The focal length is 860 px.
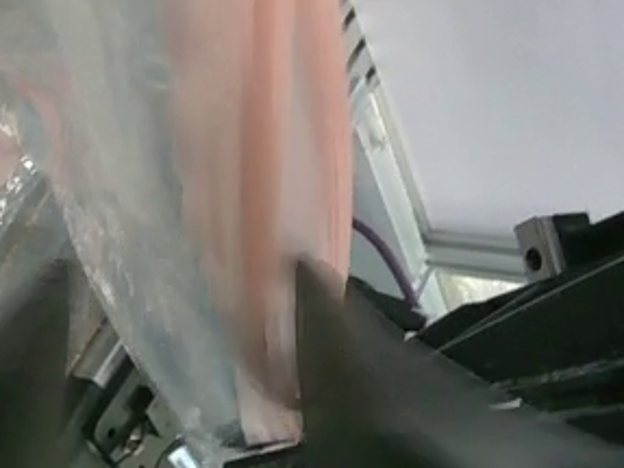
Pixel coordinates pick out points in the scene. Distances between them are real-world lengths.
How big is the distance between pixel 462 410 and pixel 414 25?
0.64m

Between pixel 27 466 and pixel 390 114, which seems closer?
pixel 27 466

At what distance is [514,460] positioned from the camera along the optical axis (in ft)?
0.24

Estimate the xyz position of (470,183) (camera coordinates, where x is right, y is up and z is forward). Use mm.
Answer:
(143, 47, 807)

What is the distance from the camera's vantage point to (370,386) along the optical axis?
0.09 m

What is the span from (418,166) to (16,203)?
18.53 inches

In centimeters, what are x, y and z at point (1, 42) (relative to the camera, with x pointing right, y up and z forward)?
(-15.2, 9.4, 39.7)

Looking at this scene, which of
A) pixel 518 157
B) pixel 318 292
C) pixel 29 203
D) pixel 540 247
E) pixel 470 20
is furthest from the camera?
pixel 518 157

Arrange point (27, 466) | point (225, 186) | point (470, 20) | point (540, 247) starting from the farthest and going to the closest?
point (470, 20) > point (540, 247) > point (225, 186) > point (27, 466)

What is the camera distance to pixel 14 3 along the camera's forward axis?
40.0cm

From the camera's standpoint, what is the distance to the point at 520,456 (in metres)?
0.07

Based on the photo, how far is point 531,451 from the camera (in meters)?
0.07

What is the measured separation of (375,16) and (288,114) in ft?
1.90

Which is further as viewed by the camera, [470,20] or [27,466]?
[470,20]

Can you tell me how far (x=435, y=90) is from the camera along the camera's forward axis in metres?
0.74

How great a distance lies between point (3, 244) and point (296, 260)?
310 mm

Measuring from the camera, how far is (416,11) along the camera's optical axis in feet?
2.24

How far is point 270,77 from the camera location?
0.14 metres

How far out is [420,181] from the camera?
831 mm

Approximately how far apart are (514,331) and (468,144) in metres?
0.62

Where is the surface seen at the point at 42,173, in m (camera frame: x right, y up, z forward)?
(-0.140, 0.031, 0.429)

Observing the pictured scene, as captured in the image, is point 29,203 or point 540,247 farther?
point 29,203

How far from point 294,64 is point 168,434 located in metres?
0.43
